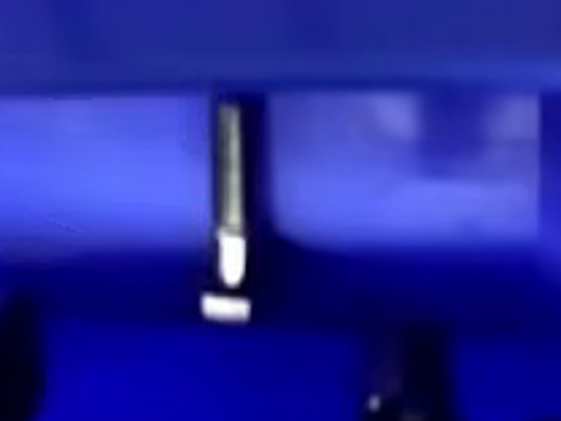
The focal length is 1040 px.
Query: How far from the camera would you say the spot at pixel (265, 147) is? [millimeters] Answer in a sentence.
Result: Looking through the camera, the spot at pixel (265, 147) is about 209 mm away.
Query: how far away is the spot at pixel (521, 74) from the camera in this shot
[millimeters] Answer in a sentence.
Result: The camera sees the spot at pixel (521, 74) at a depth of 117 mm.
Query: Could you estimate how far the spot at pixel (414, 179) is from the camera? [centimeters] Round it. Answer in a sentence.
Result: The depth of the spot at pixel (414, 179) is 21 cm.
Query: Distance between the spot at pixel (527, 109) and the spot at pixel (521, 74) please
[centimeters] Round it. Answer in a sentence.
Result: Between the spot at pixel (527, 109) and the spot at pixel (521, 74), the distance is 8 cm.
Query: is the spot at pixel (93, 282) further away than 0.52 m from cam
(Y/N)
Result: N
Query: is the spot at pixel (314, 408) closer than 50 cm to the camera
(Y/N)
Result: Y
